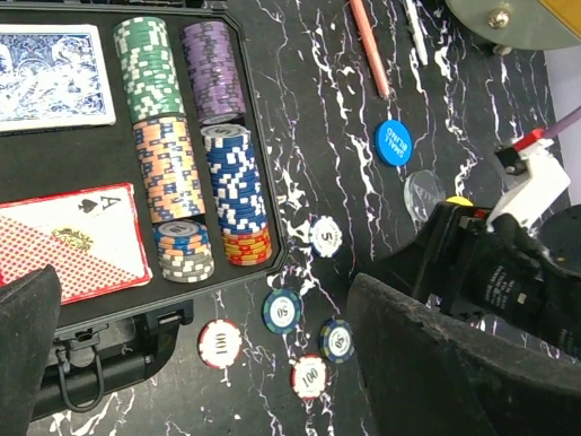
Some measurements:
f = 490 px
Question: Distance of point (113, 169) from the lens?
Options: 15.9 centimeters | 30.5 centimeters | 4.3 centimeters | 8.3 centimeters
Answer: 30.5 centimeters

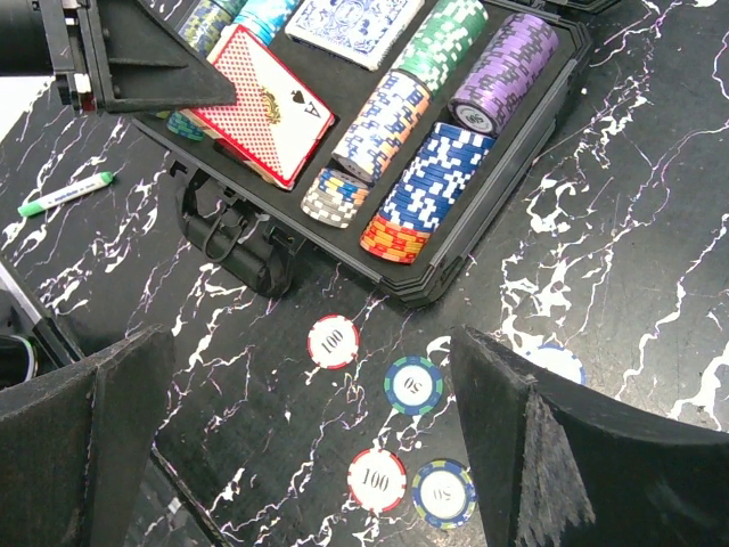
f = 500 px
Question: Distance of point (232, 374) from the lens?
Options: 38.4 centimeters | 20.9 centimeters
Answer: 38.4 centimeters

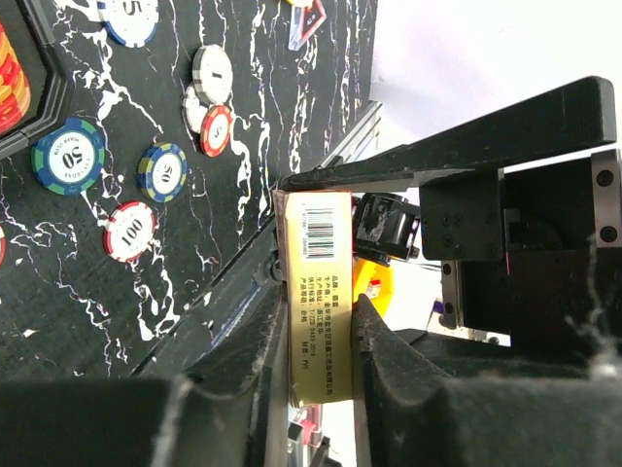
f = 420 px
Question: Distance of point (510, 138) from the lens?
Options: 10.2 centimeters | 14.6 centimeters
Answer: 14.6 centimeters

